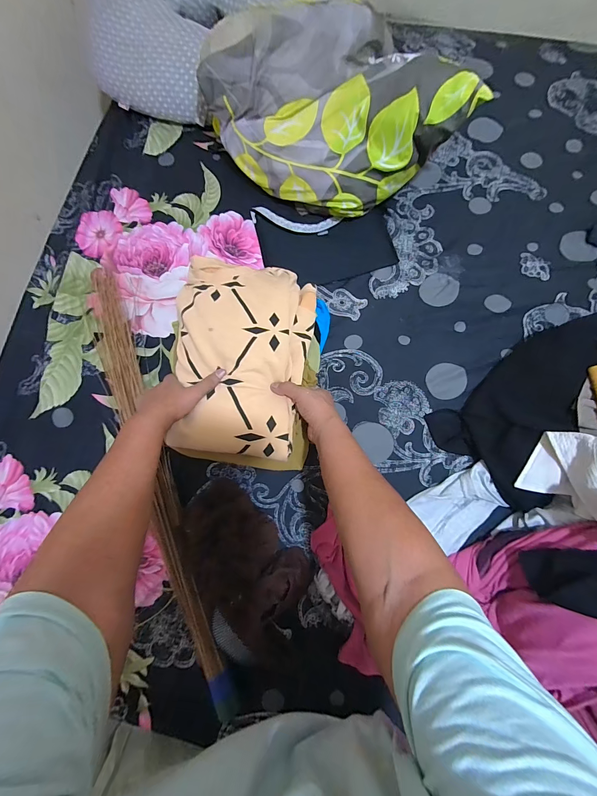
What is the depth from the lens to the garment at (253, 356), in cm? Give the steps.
Edge pixels: (243, 265), (243, 464)
Actual size parallel to the image plane ≈ 31.6 cm
Apparent size = 464 - 265 = 199 px
Focal length ≈ 310 px
Distance from the camera = focal length × actual size / apparent size = 310 × 31.6 / 199 = 49.2 cm
